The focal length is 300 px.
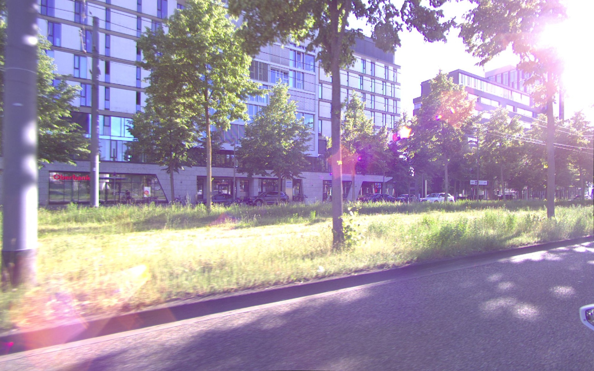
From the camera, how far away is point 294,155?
30.7 metres

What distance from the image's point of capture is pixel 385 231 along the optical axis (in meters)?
8.91

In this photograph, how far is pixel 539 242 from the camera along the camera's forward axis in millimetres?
8073

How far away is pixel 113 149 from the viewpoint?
116ft

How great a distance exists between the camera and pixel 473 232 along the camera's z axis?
7.52 metres

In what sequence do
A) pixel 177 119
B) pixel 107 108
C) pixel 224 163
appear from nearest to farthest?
pixel 177 119 → pixel 107 108 → pixel 224 163

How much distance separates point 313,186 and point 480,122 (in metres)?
24.9

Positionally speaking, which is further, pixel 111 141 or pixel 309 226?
pixel 111 141

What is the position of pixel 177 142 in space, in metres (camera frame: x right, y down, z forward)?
(-9.86, -3.52, 24.72)

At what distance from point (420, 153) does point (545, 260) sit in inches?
1401

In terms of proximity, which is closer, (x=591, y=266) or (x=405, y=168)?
(x=591, y=266)

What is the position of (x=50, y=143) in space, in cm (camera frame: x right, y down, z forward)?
(-1762, -298, 2158)

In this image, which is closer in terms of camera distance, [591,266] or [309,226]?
[591,266]

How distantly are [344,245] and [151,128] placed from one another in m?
23.4

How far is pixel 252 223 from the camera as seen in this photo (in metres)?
11.3

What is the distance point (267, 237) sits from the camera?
8.00 m

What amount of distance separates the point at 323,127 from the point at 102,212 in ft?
135

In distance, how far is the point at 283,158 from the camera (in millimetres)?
30352

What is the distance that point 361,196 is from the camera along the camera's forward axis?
1774 inches

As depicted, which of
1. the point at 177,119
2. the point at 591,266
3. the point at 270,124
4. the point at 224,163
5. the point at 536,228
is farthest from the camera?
the point at 224,163

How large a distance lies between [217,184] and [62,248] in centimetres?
3853

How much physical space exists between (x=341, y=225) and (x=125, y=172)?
3665cm

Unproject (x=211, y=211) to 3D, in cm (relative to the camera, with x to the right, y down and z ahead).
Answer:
(-430, 113, 1489)
